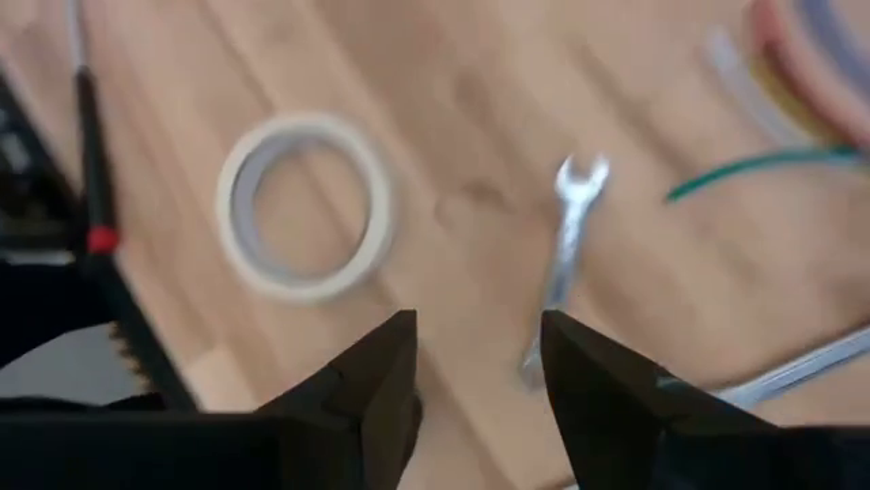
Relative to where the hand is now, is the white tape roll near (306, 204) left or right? left
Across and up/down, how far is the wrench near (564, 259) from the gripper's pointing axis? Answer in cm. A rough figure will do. right: 6; down: 3
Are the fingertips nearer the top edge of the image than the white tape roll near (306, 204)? no
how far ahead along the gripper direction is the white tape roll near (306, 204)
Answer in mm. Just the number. 148
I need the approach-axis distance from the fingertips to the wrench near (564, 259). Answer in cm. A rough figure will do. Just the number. 11
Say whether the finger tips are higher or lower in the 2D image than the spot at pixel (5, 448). higher
